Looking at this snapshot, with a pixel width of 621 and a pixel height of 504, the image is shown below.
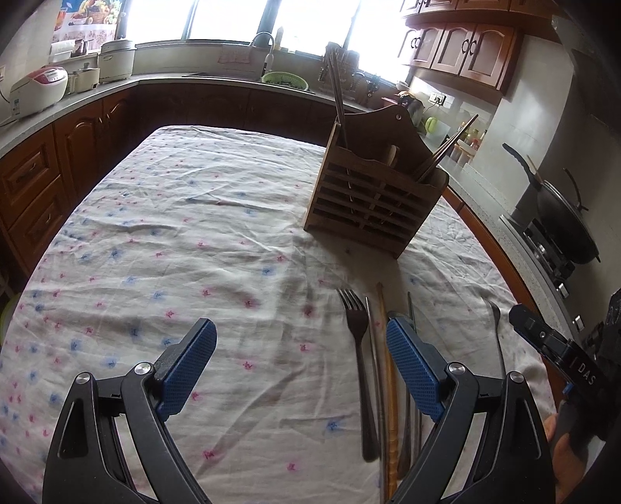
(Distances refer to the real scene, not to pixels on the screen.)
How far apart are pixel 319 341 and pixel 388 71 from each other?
89.87 inches

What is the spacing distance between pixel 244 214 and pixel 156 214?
0.376 ft

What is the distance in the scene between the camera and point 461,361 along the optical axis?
0.712 feet

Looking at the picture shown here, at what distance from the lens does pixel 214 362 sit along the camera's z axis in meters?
0.164

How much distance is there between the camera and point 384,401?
0.171m

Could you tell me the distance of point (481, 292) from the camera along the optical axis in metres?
0.325

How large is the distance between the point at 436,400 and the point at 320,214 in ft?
0.840

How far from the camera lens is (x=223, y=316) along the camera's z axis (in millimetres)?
195

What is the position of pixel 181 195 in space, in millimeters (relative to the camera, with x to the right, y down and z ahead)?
(-161, -81, 294)

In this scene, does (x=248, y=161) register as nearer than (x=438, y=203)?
Yes

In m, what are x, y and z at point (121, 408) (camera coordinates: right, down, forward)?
(-0.062, 0.054, 0.053)

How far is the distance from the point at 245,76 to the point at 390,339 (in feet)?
6.329

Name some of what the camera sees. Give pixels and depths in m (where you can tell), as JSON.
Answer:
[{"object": "dark cabinets", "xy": [35, 186]}, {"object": "wooden holder", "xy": [373, 198], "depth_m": 0.268}, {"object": "metal chopstick", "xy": [375, 361], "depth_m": 0.199}, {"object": "tablecloth", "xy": [175, 240], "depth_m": 0.236}, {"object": "wooden chopstick", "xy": [390, 372], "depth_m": 0.191}]

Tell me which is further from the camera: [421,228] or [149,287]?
[421,228]

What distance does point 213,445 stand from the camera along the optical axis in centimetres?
11.8

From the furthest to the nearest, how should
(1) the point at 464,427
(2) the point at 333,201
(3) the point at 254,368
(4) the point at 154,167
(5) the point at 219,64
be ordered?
(5) the point at 219,64
(4) the point at 154,167
(2) the point at 333,201
(3) the point at 254,368
(1) the point at 464,427

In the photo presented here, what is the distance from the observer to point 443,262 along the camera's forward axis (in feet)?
1.152

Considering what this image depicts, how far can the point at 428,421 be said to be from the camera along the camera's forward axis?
0.525 feet
